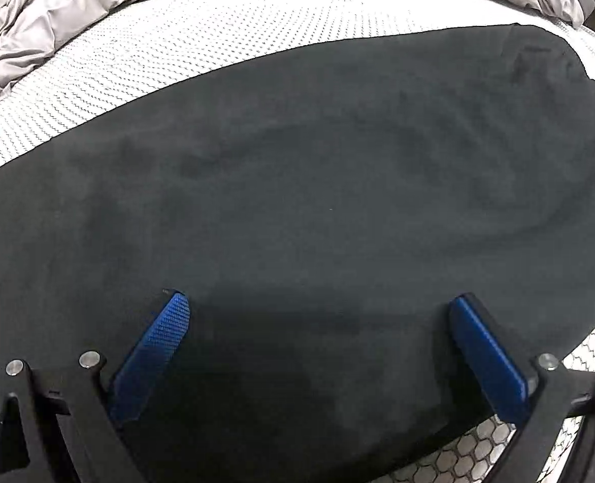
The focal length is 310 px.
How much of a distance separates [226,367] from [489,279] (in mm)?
123

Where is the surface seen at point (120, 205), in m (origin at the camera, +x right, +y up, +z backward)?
(-0.098, 0.018, -0.155)

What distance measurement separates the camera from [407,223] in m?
0.143

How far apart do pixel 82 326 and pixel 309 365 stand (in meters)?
0.111

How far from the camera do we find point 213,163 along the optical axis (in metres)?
0.167

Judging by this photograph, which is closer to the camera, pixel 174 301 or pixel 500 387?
pixel 500 387

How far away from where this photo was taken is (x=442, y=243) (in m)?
0.137

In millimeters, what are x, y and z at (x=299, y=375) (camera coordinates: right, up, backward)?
(0, -53, -117)

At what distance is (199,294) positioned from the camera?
0.131 m

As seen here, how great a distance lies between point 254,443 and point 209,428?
0.74 inches

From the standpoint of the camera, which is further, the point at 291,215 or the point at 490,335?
the point at 291,215

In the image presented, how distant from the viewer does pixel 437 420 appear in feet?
0.337

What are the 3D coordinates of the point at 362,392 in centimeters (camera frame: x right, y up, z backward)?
(2.4, -5.9, -11.2)

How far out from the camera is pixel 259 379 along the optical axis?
117 millimetres

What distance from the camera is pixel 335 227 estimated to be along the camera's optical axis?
14.4 centimetres

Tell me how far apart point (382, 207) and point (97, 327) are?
0.151 metres

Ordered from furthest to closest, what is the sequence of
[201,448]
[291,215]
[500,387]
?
[291,215], [201,448], [500,387]

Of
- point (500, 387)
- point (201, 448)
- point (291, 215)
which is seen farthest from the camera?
point (291, 215)

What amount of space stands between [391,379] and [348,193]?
0.089 meters

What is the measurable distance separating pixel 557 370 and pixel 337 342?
0.083 meters

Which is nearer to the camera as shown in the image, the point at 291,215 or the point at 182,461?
the point at 182,461

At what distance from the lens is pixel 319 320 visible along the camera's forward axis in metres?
0.125

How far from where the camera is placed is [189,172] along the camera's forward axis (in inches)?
6.48
